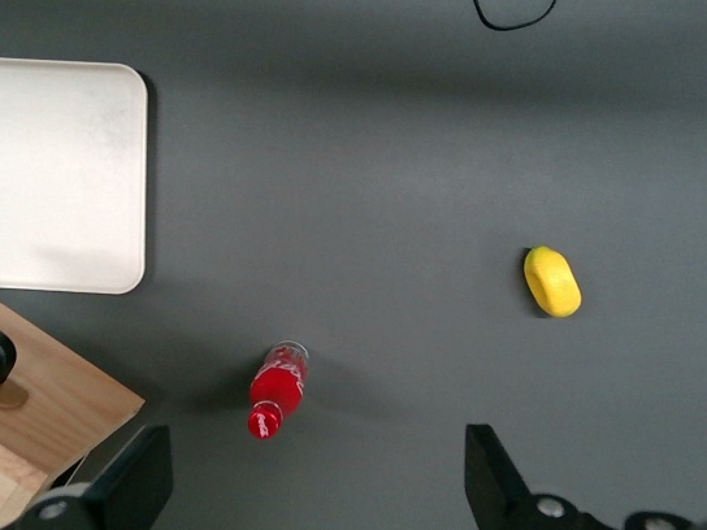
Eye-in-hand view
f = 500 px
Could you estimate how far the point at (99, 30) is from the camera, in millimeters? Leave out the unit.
571
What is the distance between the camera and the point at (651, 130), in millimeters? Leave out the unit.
599
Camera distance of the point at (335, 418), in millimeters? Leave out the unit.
627
